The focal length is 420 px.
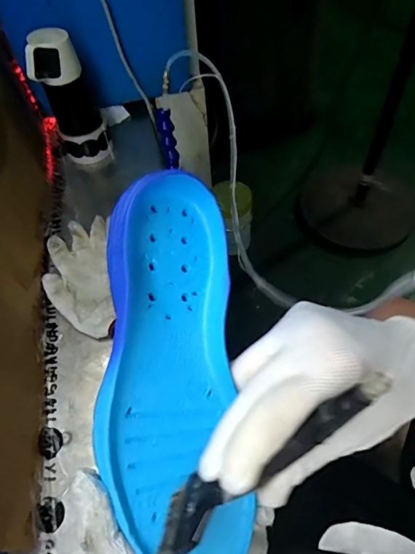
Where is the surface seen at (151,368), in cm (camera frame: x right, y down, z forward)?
(-3.6, 6.0, 27.5)

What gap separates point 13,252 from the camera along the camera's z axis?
53.4 centimetres

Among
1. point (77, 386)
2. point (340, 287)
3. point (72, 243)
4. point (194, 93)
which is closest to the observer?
point (77, 386)

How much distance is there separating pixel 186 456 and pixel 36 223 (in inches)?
18.83

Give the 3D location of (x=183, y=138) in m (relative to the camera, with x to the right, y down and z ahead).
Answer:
(-0.053, -0.299, 0.912)

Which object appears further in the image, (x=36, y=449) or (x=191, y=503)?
(x=36, y=449)

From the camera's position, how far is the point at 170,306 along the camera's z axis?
28.8cm

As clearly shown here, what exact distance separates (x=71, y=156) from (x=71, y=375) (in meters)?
0.400

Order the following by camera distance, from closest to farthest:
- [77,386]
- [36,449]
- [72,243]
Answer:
[36,449]
[77,386]
[72,243]

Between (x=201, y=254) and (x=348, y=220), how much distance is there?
1287mm

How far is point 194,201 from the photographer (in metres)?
0.304

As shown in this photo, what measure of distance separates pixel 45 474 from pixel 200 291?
332 millimetres

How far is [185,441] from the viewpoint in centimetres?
27.3

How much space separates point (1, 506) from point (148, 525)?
23.1 cm

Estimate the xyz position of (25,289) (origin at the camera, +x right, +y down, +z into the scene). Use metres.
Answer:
(-0.237, 0.017, 0.550)

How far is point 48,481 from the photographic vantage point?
0.477 metres

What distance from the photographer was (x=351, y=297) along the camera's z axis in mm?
1434

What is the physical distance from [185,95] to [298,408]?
0.764 meters

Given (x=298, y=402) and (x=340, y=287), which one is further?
(x=340, y=287)

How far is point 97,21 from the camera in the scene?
2.153 ft

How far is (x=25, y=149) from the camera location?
655mm

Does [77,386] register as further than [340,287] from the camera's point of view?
No

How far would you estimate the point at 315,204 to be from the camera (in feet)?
4.896
